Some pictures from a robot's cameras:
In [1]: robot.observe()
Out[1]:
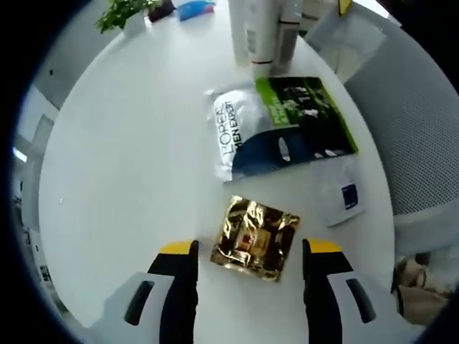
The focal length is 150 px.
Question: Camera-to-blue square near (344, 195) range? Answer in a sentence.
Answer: The blue square near (344, 195) sits about 0.127m away.

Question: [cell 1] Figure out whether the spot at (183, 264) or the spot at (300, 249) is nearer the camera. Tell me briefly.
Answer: The spot at (183, 264), by the look of it.

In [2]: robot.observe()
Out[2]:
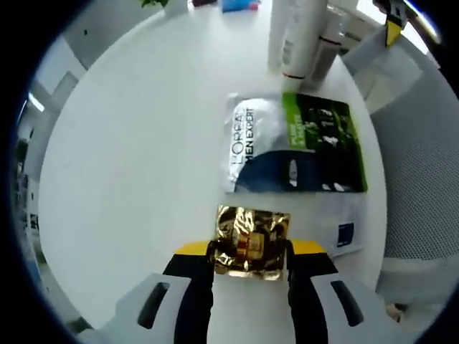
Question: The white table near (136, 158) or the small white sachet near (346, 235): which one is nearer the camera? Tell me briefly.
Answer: The small white sachet, I think.

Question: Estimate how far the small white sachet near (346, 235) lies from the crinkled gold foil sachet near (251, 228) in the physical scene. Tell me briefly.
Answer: Straight line: 0.098m.

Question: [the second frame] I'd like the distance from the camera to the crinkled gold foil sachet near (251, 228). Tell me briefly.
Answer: Estimated at 0.118m.

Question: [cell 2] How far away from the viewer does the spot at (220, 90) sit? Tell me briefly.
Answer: About 0.165m from the camera.

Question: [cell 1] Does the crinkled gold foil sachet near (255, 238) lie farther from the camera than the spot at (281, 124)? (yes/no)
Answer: no

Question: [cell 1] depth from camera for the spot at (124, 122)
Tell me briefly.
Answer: Depth: 0.160m.

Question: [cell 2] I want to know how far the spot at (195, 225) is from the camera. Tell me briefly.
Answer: 0.127m or so.

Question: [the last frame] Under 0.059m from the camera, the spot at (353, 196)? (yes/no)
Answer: no

